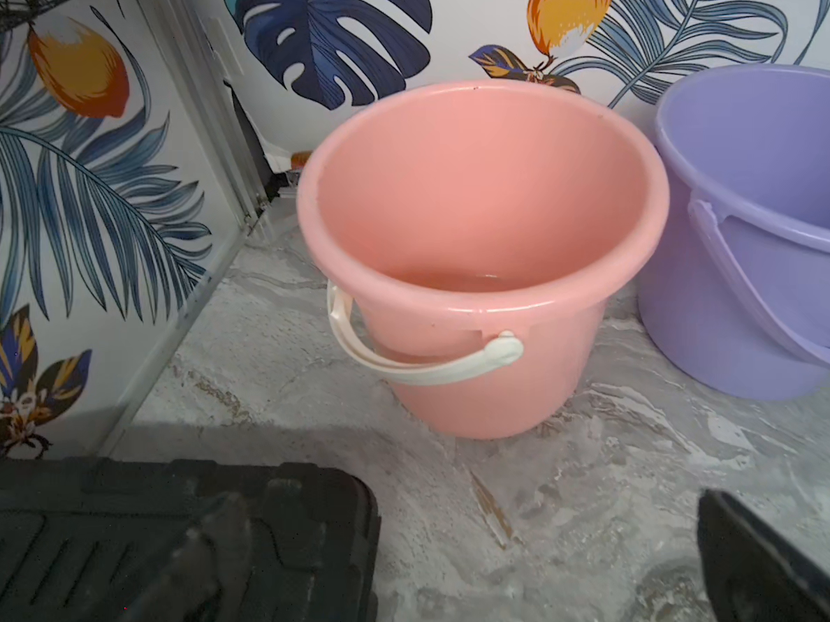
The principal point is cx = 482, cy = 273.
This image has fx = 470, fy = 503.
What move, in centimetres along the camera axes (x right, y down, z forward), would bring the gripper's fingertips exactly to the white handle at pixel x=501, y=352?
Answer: [1.1, -1.2, 11.0]
